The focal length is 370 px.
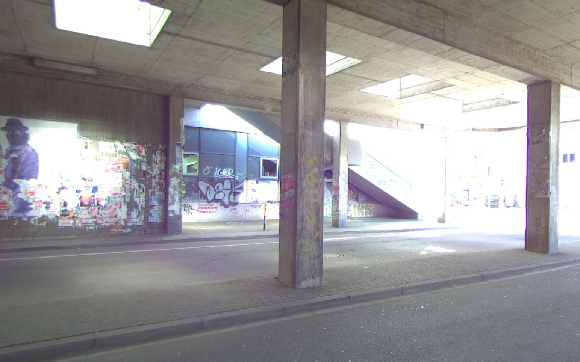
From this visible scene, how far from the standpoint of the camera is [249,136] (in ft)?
58.5

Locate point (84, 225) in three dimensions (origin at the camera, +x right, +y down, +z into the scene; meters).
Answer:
(-6.19, 1.31, 11.23)

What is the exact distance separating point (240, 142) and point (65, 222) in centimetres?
835

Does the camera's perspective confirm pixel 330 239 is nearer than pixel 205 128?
Yes

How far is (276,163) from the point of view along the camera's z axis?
554 cm

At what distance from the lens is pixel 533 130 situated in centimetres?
910

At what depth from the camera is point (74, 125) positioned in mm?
11174

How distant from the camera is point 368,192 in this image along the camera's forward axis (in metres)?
21.1

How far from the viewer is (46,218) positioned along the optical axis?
10745mm

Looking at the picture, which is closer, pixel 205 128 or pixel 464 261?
pixel 464 261

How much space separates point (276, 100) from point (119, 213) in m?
8.31

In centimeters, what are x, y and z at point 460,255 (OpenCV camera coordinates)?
(366, 154, 785)

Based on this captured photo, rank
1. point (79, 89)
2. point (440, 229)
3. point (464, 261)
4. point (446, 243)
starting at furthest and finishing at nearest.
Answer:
point (440, 229)
point (79, 89)
point (446, 243)
point (464, 261)

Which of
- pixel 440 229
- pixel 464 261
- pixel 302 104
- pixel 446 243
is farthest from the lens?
pixel 440 229

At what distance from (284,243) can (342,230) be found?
969cm

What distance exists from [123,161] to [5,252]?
159 inches

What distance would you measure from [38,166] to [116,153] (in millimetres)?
2059

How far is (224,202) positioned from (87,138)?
22.9 ft

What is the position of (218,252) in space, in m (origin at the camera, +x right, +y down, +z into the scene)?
(-1.70, 1.64, 8.82)

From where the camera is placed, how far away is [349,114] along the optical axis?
53.4 ft

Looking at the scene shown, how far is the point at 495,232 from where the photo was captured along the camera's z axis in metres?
13.8

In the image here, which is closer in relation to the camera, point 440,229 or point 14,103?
point 14,103

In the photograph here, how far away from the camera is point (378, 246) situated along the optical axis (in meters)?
9.94
